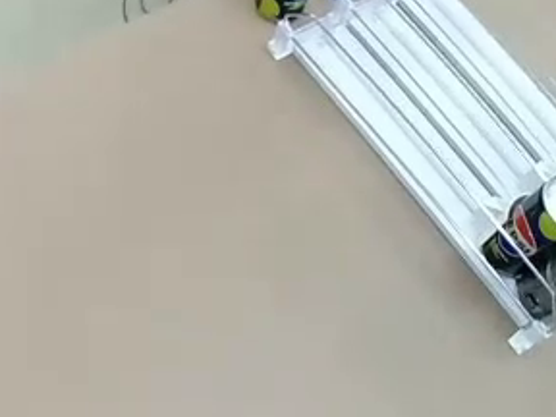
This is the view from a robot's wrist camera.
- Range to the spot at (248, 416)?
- around 52.9 centimeters
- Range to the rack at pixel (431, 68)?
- around 70.3 centimeters
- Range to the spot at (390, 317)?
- around 58.6 centimeters
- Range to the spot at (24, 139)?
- around 59.0 centimeters
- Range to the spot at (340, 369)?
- around 55.9 centimeters
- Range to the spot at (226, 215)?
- around 59.7 centimeters
